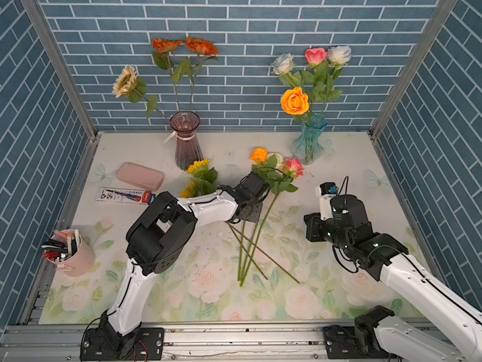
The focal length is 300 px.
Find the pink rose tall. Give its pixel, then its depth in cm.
(316, 56), 95.2 cm
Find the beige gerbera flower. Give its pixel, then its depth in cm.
(127, 84), 76.6 cm
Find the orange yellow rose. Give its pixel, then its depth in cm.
(294, 101), 82.7 cm
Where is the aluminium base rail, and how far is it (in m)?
(209, 360), 0.734 m
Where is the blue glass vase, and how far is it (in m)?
(307, 147), 1.083 m
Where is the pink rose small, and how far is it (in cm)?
(293, 168), 106.7 cm
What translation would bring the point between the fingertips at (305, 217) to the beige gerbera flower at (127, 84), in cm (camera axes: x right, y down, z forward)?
-47.9, -35.5, -7.3
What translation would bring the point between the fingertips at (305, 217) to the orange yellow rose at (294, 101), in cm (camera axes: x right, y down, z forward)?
-3.5, -32.4, -1.2
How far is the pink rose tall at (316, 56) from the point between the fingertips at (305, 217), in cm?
50.8
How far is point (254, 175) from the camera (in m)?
0.800
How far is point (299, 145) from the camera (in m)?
1.081
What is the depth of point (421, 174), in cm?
99.7
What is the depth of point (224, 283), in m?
0.853
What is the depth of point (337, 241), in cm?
67.0
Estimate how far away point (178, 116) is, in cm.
99.2
